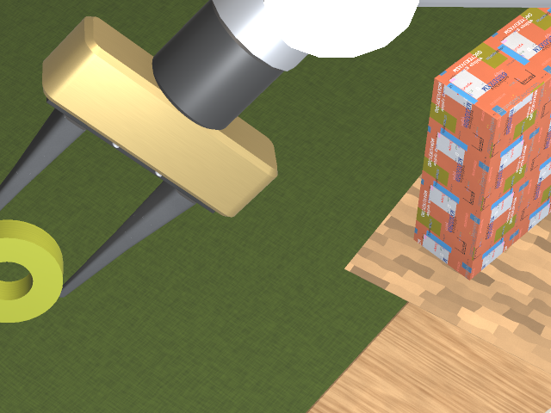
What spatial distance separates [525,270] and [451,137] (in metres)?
0.167

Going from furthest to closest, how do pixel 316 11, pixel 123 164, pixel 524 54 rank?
pixel 123 164, pixel 524 54, pixel 316 11

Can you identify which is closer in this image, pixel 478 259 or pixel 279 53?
pixel 279 53

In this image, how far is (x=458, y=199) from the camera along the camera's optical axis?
4.613 feet

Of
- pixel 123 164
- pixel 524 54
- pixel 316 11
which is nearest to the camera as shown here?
pixel 316 11

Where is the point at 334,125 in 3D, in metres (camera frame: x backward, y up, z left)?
(-2.501, 0.119, -0.086)

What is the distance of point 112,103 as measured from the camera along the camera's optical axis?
3.325 ft

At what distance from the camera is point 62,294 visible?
1.120 m

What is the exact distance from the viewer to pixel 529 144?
54.63 inches

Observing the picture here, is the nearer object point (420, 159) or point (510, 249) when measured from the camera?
point (510, 249)

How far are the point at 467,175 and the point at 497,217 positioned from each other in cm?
6.5

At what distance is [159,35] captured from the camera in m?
2.618

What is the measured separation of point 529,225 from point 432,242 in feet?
0.295

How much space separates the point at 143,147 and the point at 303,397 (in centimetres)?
118.7

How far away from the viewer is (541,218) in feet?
4.930

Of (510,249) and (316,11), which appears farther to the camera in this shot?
(510,249)

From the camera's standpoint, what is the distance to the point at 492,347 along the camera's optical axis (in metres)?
1.415

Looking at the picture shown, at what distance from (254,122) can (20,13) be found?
42.8cm

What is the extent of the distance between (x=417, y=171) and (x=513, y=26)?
106.8 centimetres

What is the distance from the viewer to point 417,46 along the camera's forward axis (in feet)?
8.579

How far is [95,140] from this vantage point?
2.470 m

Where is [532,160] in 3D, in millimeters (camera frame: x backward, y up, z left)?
(-1412, 38, -212)

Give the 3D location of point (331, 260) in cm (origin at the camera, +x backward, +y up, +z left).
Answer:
(-233.3, -7.3, -7.7)
